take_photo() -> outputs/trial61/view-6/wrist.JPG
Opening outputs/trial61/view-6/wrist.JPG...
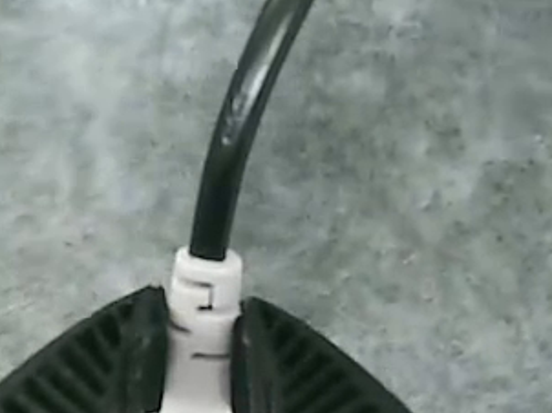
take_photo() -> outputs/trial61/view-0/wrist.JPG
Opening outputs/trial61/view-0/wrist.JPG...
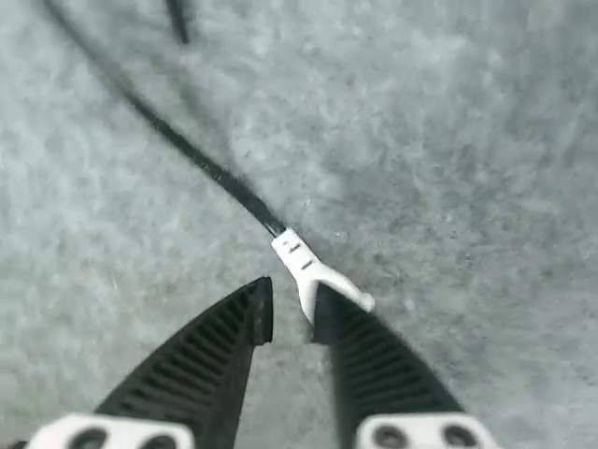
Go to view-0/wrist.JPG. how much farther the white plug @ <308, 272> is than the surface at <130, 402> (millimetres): 59
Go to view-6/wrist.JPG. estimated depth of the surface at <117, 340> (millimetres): 114
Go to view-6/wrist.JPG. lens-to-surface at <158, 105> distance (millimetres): 139
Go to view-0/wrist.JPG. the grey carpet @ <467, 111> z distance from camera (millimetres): 130
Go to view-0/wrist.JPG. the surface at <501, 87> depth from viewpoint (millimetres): 127
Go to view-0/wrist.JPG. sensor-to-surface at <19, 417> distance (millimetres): 191
